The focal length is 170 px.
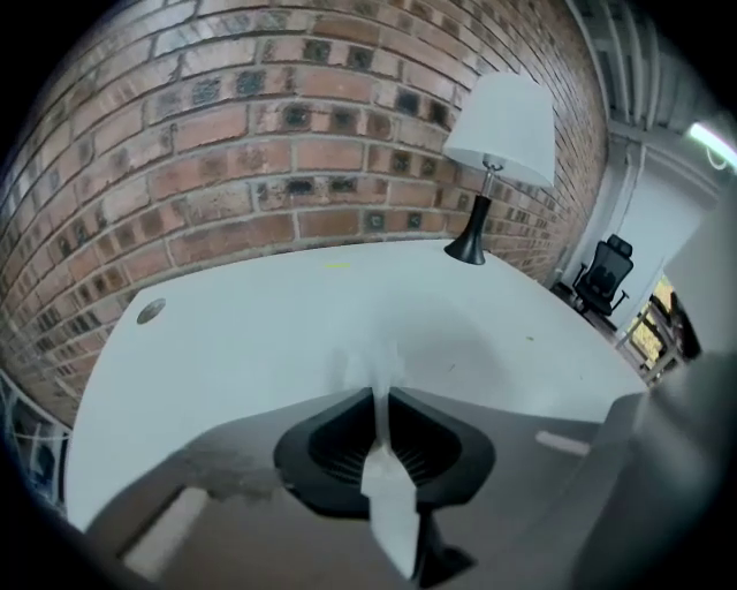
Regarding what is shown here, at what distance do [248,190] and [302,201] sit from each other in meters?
0.09

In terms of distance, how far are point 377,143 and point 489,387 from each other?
1.273 ft

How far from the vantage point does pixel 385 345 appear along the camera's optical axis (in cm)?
16.2

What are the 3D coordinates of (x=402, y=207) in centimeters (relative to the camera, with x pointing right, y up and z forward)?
(6.2, 19.8, 34.8)

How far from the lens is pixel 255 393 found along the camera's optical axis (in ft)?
0.37

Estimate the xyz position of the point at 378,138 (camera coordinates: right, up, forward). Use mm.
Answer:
(8, 284, 242)

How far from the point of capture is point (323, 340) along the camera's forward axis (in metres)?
0.16

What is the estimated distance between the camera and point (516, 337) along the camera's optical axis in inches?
7.12

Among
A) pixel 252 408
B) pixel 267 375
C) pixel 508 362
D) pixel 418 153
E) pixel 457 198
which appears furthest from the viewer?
pixel 457 198

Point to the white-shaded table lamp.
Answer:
(498, 128)

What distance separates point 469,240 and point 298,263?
339 mm

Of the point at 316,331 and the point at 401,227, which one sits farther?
the point at 401,227

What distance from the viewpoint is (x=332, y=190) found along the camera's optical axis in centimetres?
27.3

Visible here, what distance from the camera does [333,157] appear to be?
238 millimetres

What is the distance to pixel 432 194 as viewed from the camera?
353mm

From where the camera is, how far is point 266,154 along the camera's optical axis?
7.66 inches

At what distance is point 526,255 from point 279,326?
1.16 meters

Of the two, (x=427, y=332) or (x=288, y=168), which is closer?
(x=427, y=332)

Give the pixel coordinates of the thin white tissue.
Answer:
(378, 376)
